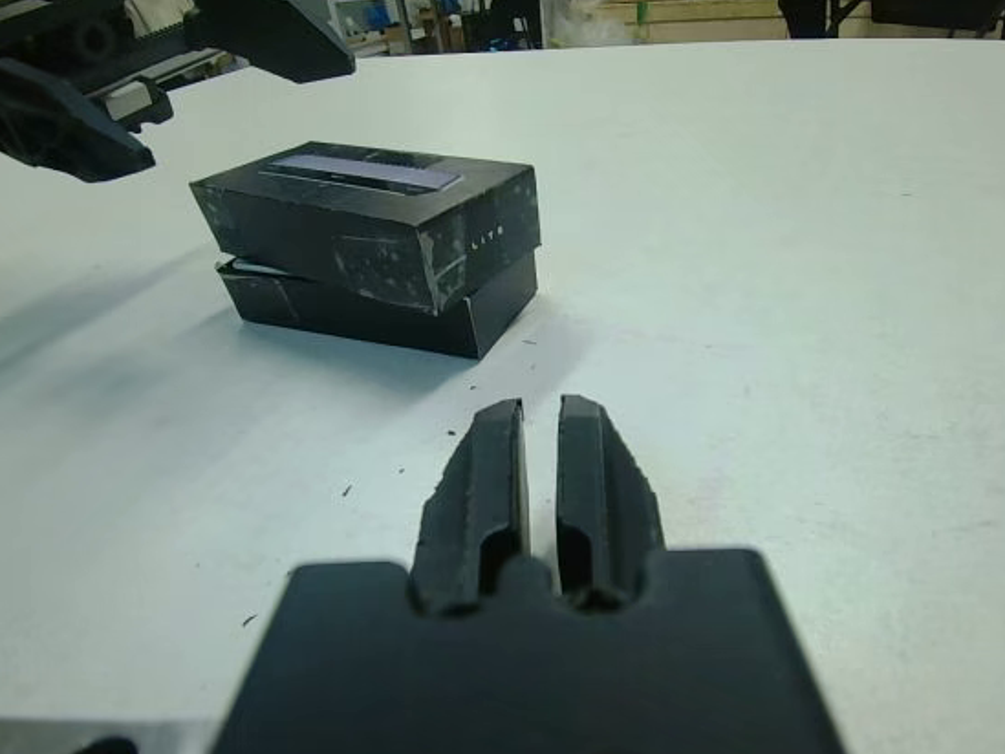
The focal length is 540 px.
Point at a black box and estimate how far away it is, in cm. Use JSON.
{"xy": [398, 313], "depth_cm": 18.0}
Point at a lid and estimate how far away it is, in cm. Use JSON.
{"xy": [370, 209], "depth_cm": 15.7}
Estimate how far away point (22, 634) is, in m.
0.12
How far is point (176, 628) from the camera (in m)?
0.11
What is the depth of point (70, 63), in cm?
19.5
